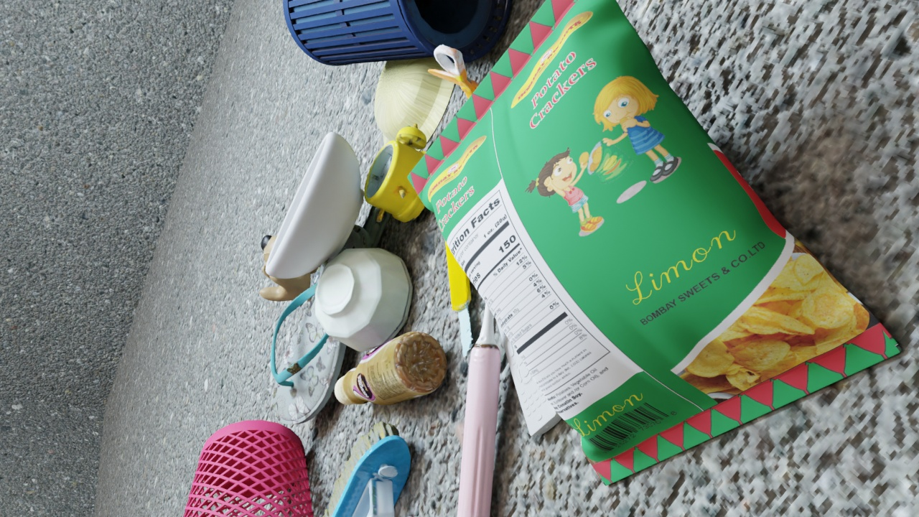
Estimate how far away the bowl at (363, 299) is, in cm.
71.5
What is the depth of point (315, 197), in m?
0.72
